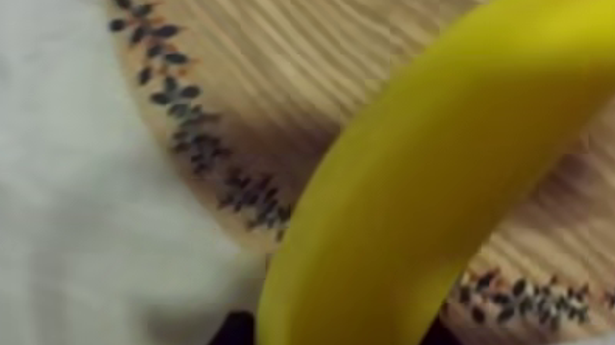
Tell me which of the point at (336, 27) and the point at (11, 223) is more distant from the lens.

point at (11, 223)

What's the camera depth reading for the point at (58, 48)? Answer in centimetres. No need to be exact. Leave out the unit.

29

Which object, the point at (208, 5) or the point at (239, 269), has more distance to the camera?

point at (239, 269)

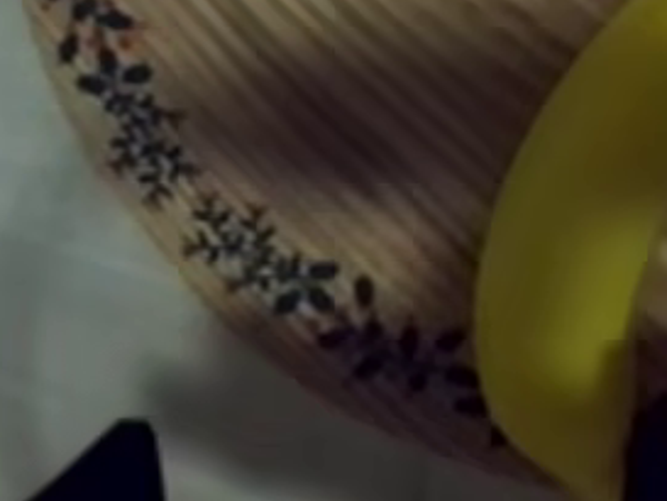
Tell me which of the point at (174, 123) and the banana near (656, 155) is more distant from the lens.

point at (174, 123)

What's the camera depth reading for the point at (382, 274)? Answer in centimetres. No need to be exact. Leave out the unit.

25

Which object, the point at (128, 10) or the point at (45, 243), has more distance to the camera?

point at (45, 243)

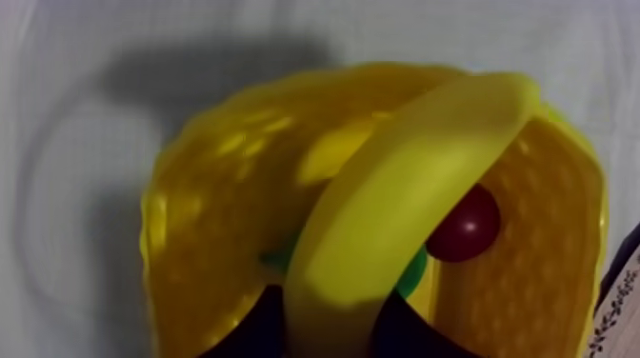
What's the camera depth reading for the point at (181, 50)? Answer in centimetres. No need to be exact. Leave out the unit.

23

